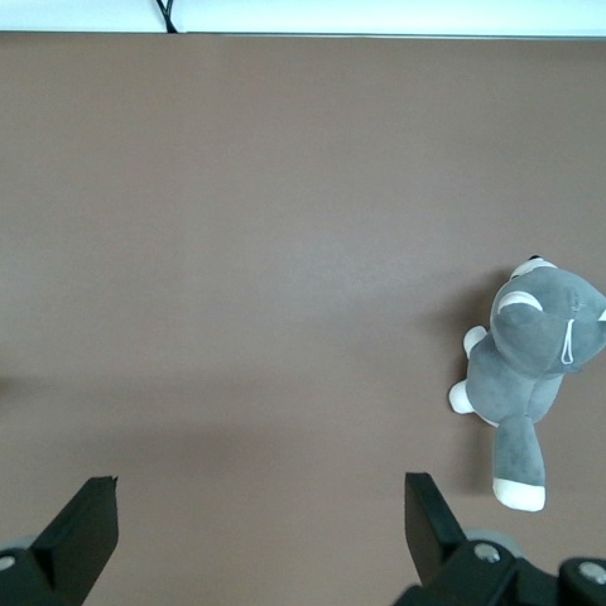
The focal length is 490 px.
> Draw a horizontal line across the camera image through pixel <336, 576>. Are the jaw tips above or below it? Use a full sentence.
In the camera image, the jaw tips are above pixel <336, 576>.
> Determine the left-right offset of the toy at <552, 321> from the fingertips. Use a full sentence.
Lining my fingers up with the toy at <552, 321> takes a sideways move of 270 mm to the right.
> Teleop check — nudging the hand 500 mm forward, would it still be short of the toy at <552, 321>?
no
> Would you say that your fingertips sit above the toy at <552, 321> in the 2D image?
No.
